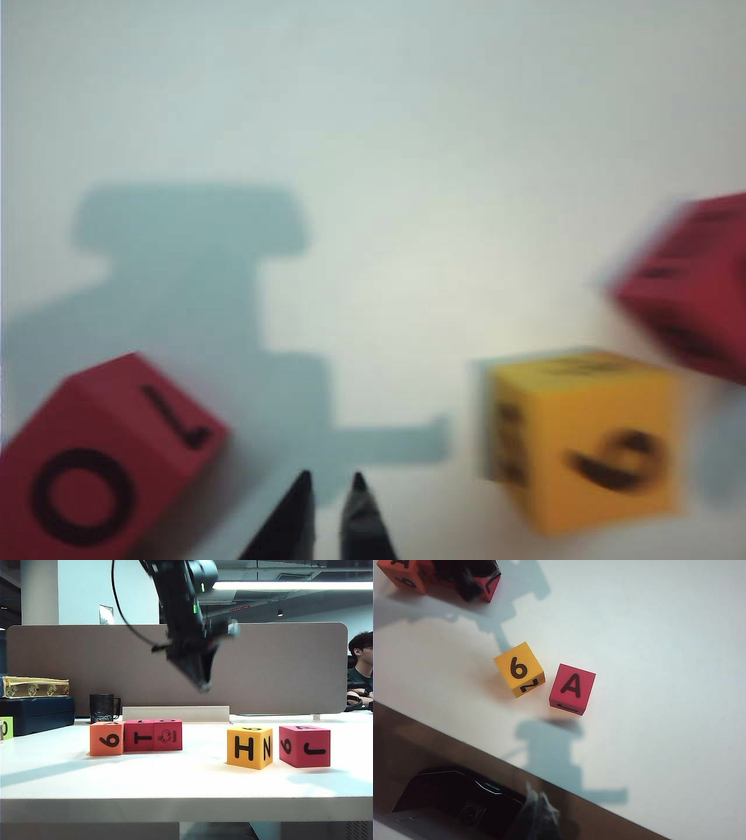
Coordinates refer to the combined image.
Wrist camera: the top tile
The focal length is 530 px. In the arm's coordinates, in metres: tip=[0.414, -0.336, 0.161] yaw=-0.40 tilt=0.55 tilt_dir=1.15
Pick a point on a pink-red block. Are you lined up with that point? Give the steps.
Pink-red block: pixel (105, 461)
Spot straight below the gripper: (356, 386)
Error right in the picture ≈ -0.075 m
Error up in the picture ≈ -0.016 m
Picture right, in the arm's axes = (cos(yaw), sin(yaw)) = (cos(-0.40), sin(-0.40)) = (0.921, -0.389)
Picture up, in the arm's axes = (-sin(yaw), cos(yaw)) = (0.389, 0.921)
Move = error right · picture right + error up · picture up = -0.075 · (0.921, -0.389) + (-0.016) · (0.389, 0.921) = (-0.075, 0.014) m
Target = tip + move = (0.414, -0.336) + (-0.075, 0.014) = (0.339, -0.322) m
Length of the move = √((-0.075)² + 0.014²) = 0.076 m
Lined up (within 0.02 m)? 0.076 ≥ 0.02, so no
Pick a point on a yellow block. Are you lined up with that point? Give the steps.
Yellow block: pixel (590, 433)
Spot straight below the gripper: (356, 386)
Error right in the picture ≈ 0.076 m
Error up in the picture ≈ -0.005 m
Picture right, in the arm's axes = (cos(yaw), sin(yaw)) = (cos(-0.40), sin(-0.40)) = (0.921, -0.389)
Picture up, in the arm's axes = (-sin(yaw), cos(yaw)) = (0.389, 0.921)
Move = error right · picture right + error up · picture up = 0.076 · (0.921, -0.389) + (-0.005) · (0.389, 0.921) = (0.068, -0.034) m
Target = tip + move = (0.414, -0.336) + (0.068, -0.034) = (0.482, -0.370) m
Length of the move = √(0.068² + (-0.034)²) = 0.076 m
Lined up (within 0.02 m)? 0.076 ≥ 0.02, so no
